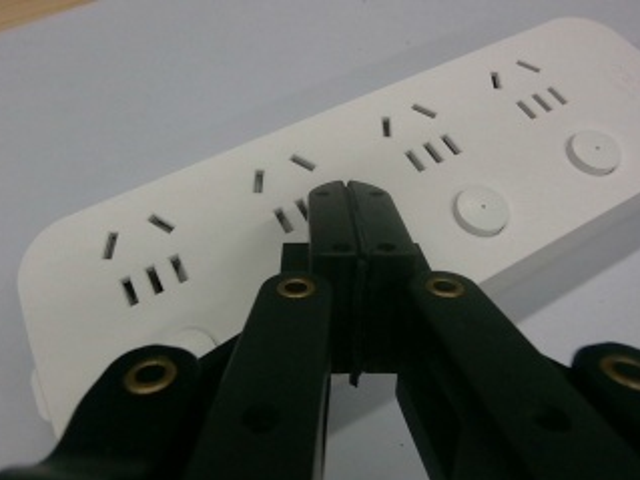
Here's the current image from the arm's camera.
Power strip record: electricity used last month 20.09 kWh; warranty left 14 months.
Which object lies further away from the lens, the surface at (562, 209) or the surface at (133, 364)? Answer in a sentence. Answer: Of the surface at (562, 209) and the surface at (133, 364), the camera is farther from the surface at (562, 209).
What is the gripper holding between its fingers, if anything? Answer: Nothing; its fingers are closed.
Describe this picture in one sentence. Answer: A black robot gripper with brass-coloured rings at its joints reaches over a white power strip lying on a pale surface.
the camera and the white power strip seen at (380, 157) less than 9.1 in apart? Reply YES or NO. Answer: YES
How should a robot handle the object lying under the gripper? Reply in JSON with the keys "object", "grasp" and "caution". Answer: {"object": "white power strip", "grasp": "hold it by the long sides of its casing", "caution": "keep the fingertips out of the socket slots and unplug it before moving it"}
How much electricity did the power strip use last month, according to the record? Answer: 20.09 kWh
